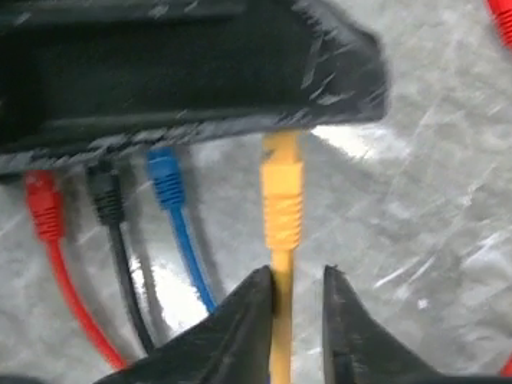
### Camera view: the black switch near [134, 15] left or right of the gripper? Answer in a sentence.
Measured against the claw, the black switch near [134, 15] lies left.

### how far the yellow plug near [279, 194] from gripper fingers
Answer in a sentence.
The distance separating the yellow plug near [279, 194] from the fingertips is 2.9 cm.

